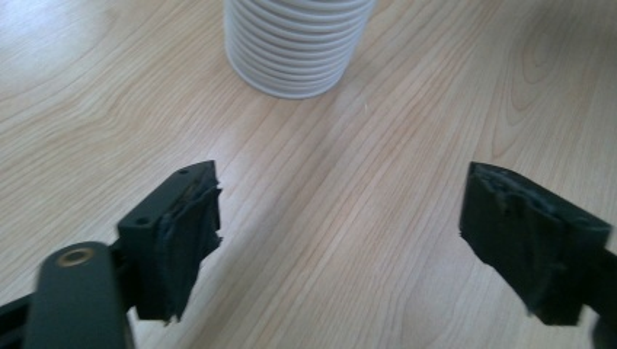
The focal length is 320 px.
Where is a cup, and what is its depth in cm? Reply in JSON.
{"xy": [291, 38], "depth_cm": 13.5}
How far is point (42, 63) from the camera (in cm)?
15.4
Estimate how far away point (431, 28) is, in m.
0.220
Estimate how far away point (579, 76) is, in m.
0.234
